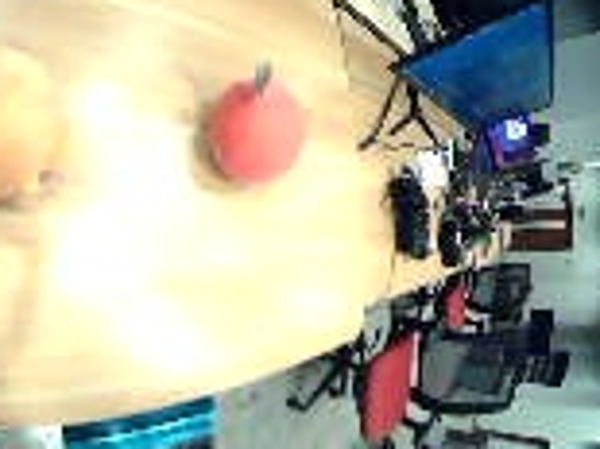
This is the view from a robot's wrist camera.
### Measured from the camera, is the point at (458,129) farther than the red apple-like toy at (257,125)? (yes/no)
yes

### Measured from the camera, is the light wooden table at (118,292) farther than the point at (253,361)? (yes/no)
no

### Measured from the camera, is the point at (230,330) farther than the point at (245,145)? (yes/no)
yes

### Measured from the camera, is the point at (29,276) farther than the point at (354,276)? (yes/no)
no

### Does the point at (145,207) fall at a range of less than 14 cm from the camera? (yes/no)
no

